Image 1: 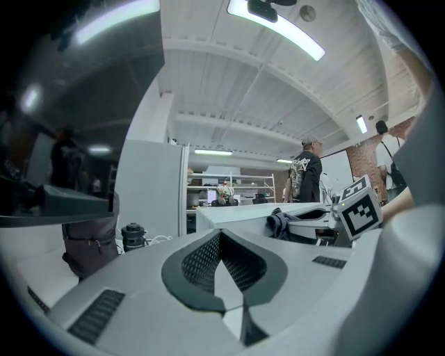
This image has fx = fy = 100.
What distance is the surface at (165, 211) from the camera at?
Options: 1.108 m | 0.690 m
0.690 m
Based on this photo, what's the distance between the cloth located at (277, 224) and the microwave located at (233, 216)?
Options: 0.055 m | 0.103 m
0.103 m
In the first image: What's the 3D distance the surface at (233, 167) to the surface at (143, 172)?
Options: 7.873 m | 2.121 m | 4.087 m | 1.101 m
4.087 m
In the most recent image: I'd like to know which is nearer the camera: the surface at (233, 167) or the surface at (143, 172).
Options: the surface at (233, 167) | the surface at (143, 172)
the surface at (143, 172)
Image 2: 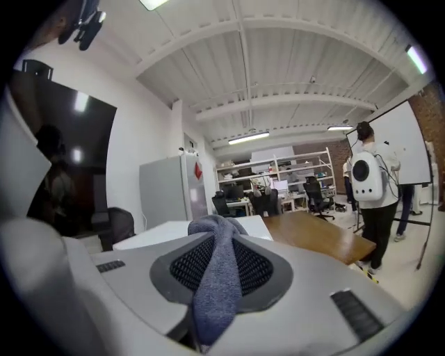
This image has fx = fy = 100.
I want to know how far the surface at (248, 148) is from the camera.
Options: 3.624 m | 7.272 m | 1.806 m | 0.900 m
3.624 m
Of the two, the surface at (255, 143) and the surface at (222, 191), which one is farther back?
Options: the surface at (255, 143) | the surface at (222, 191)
the surface at (255, 143)
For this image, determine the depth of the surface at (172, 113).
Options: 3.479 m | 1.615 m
1.615 m
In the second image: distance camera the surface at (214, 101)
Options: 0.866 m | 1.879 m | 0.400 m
1.879 m
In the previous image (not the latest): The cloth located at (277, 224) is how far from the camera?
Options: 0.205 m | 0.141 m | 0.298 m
0.205 m
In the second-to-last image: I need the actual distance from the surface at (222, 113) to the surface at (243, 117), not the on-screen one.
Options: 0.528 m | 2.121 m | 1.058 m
0.528 m
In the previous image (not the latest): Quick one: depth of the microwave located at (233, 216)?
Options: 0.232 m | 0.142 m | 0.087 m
0.232 m
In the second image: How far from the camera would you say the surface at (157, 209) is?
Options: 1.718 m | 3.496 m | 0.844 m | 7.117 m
0.844 m
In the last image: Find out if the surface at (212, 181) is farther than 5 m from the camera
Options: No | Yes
No
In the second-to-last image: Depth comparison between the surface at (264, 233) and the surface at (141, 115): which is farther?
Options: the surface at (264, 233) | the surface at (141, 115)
the surface at (141, 115)
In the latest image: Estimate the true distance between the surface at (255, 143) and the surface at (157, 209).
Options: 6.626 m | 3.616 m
3.616 m
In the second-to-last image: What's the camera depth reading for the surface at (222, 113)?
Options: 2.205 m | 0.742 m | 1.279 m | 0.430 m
2.205 m
